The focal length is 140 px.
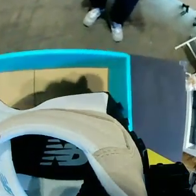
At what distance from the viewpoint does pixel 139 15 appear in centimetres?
123.5

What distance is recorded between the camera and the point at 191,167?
3.802 feet

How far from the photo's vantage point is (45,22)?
1.043 m

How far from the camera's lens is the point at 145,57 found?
427 mm

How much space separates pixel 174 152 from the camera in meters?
0.462

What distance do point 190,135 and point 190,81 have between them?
645 mm

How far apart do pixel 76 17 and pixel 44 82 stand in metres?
1.013

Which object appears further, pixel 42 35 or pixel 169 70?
pixel 42 35

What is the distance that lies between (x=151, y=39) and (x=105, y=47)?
521 millimetres

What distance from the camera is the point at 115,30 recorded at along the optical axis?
3.631 feet

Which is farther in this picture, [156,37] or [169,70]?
[156,37]

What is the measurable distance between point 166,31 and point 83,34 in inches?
37.91

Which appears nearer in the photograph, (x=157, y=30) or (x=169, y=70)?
(x=169, y=70)

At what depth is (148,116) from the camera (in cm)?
43.2

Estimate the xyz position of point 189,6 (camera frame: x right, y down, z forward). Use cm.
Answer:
(113.6, -131.3, 125.6)

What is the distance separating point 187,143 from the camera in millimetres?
1278

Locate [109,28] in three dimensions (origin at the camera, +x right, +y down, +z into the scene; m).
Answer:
(0.079, -0.653, 1.171)

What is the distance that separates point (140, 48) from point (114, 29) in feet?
1.122

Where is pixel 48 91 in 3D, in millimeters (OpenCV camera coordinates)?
(-135, -18, 358)

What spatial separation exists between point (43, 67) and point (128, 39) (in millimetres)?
1092

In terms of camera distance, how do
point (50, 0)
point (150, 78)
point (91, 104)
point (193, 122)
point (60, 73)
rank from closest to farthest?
point (91, 104), point (60, 73), point (150, 78), point (50, 0), point (193, 122)

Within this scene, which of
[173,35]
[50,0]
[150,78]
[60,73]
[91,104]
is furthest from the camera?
[173,35]

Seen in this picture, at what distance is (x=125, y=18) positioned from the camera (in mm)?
931
